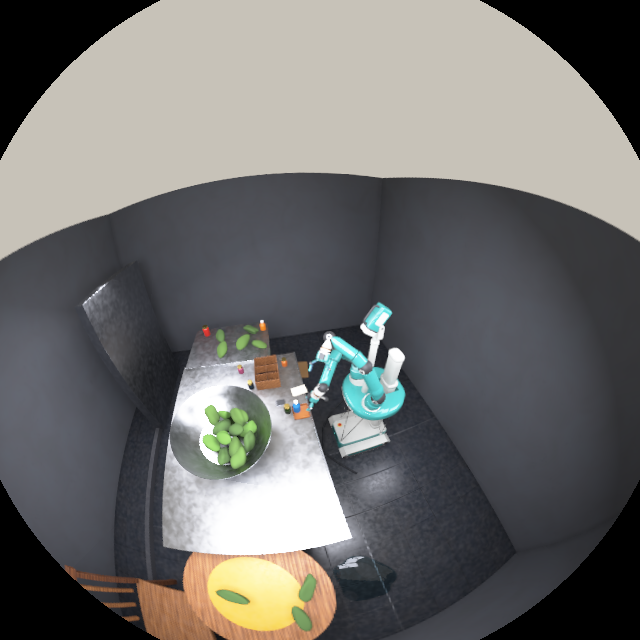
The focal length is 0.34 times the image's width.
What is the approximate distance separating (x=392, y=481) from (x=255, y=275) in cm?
313.3

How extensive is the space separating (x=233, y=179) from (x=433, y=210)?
2425 millimetres

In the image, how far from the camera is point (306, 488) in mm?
1106

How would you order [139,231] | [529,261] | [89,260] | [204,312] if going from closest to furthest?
[529,261] < [89,260] < [139,231] < [204,312]

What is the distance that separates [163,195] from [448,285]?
3638 millimetres

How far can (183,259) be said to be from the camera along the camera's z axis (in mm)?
2551

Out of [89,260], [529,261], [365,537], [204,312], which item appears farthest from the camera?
[204,312]

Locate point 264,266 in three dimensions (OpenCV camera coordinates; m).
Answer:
(-0.799, -0.770, 2.967)

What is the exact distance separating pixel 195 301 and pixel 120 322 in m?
1.434

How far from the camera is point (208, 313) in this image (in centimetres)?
310.2

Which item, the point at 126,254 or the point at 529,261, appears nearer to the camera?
the point at 529,261

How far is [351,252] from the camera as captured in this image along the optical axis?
3191 millimetres

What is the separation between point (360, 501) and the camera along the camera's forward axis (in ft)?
4.994

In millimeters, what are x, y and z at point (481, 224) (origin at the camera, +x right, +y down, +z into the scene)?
(1385, -819, 1355)

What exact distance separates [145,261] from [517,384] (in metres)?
4.557

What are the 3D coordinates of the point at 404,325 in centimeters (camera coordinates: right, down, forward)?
(118.4, 7.7, 286.3)

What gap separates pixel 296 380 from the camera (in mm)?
1928

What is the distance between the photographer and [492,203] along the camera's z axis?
1.172 m

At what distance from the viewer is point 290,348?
135.94 inches

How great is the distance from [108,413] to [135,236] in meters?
2.412

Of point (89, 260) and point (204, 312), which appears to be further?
point (204, 312)

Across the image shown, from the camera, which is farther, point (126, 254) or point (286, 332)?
point (286, 332)

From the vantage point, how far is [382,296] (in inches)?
132.46
